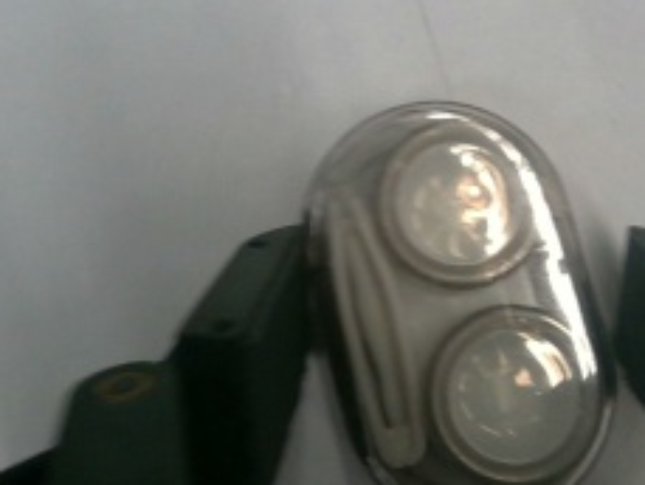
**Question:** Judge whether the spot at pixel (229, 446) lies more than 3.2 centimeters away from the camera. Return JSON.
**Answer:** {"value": true}

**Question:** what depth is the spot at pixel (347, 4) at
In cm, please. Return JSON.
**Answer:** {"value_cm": 11.8}

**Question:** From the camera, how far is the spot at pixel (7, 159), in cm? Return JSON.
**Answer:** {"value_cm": 12.4}

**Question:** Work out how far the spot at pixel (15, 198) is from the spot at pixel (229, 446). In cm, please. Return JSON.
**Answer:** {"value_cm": 7.8}

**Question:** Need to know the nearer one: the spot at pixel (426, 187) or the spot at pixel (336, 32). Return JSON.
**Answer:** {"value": "spot at pixel (426, 187)"}

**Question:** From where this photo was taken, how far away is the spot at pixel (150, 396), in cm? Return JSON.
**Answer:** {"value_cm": 6.4}

